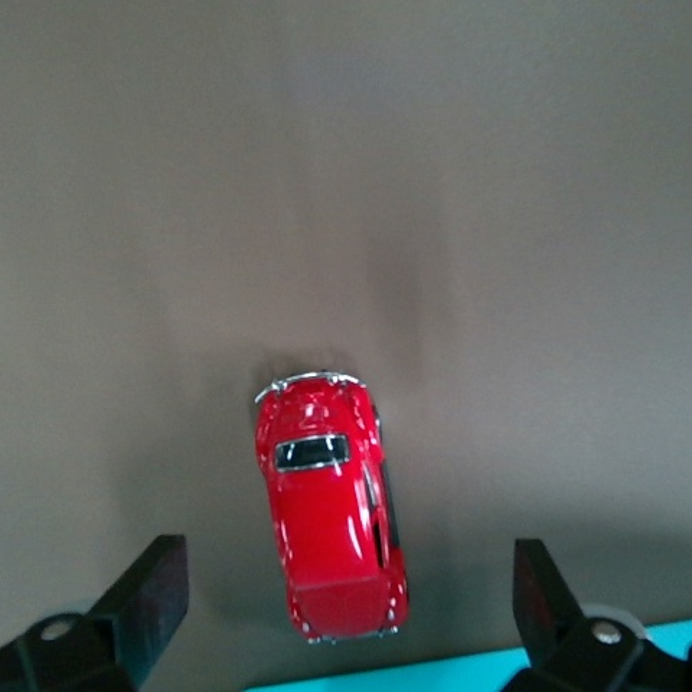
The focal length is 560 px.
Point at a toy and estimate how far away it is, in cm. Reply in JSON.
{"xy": [317, 433], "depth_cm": 17.9}
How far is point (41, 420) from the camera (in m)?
0.21
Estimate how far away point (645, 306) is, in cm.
20.1
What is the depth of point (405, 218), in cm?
19.4
